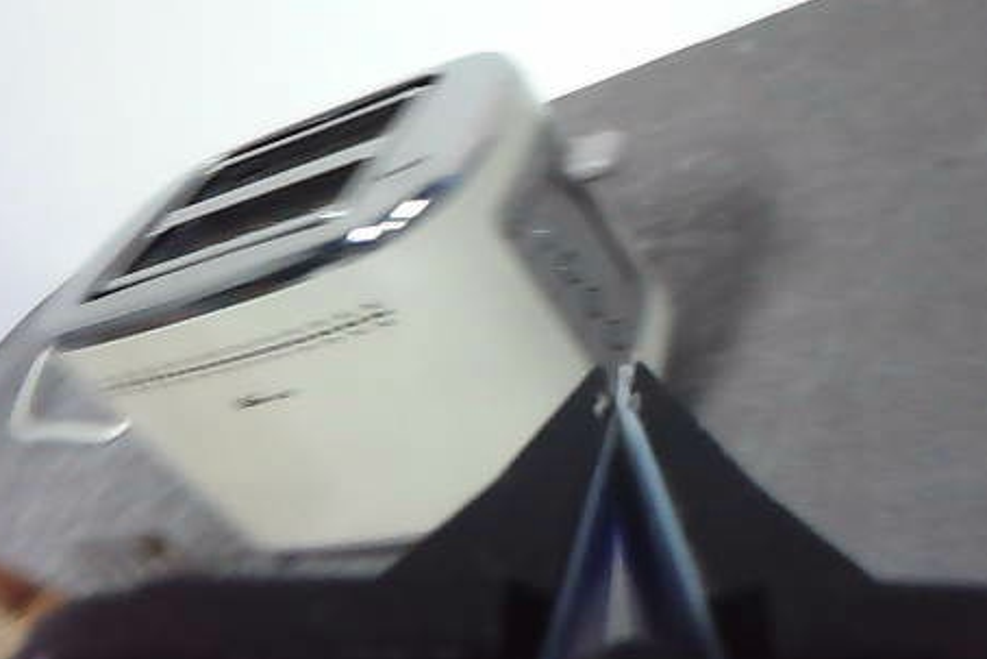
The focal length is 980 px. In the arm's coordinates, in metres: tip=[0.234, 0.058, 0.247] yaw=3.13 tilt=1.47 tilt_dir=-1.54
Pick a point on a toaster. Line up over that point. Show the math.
Toaster: at (344, 318)
Going straight down, the gripper lands: below the picture
Gap right in the picture ≈ -0.152 m
Gap up in the picture ≈ 0.221 m
Picture right, in the arm's axes = (cos(yaw), sin(yaw)) = (cos(3.13), sin(3.13)) = (-1.000, 0.012)
Picture up, in the arm's axes = (-sin(yaw), cos(yaw)) = (-0.012, -1.000)
Move = gap right · picture right + gap up · picture up = -0.152 · (-1.000, 0.012) + 0.221 · (-0.012, -1.000) = (0.149, -0.223) m
Goal = tip + move = (0.234, 0.058) + (0.149, -0.223) = (0.383, -0.165) m
Distance to move = √(0.149² + (-0.223)²) = 0.268 m
Lined up before the move (within 0.02 m)? 0.268 ≥ 0.02, so no
